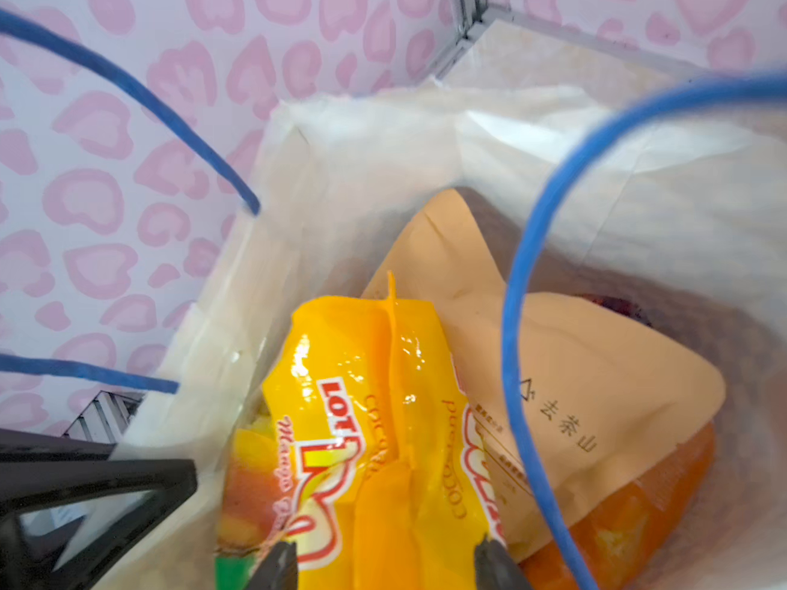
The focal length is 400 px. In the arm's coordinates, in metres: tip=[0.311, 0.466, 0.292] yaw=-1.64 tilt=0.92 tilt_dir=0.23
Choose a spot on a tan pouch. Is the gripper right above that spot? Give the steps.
Tan pouch: pixel (620, 393)
Spot straight below the gripper: (411, 555)
Gap right in the picture ≈ 0.071 m
Gap up in the picture ≈ 0.049 m
Picture right, in the arm's axes = (cos(yaw), sin(yaw)) = (cos(-1.64), sin(-1.64)) = (-0.069, -0.998)
Picture up, in the arm's axes = (-sin(yaw), cos(yaw)) = (0.998, -0.069)
Move = gap right · picture right + gap up · picture up = 0.071 · (-0.069, -0.998) + 0.049 · (0.998, -0.069) = (0.044, -0.074) m
Goal = tip + move = (0.311, 0.466) + (0.044, -0.074) = (0.355, 0.392) m
Distance to move = √(0.044² + (-0.074)²) = 0.086 m
Lined up (within 0.02 m)? 0.086 ≥ 0.02, so no
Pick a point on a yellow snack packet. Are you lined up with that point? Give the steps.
Yellow snack packet: pixel (392, 506)
Spot straight below the gripper: (411, 555)
Gap right in the picture ≈ -0.006 m
Gap up in the picture ≈ 0.013 m
Picture right, in the arm's axes = (cos(yaw), sin(yaw)) = (cos(-1.64), sin(-1.64)) = (-0.069, -0.998)
Picture up, in the arm's axes = (-sin(yaw), cos(yaw)) = (0.998, -0.069)
Move = gap right · picture right + gap up · picture up = -0.006 · (-0.069, -0.998) + 0.013 · (0.998, -0.069) = (0.013, 0.005) m
Goal = tip + move = (0.311, 0.466) + (0.013, 0.005) = (0.324, 0.471) m
Distance to move = √(0.013² + 0.005²) = 0.014 m
Lined up (within 0.02 m)? 0.014 < 0.02, so yes
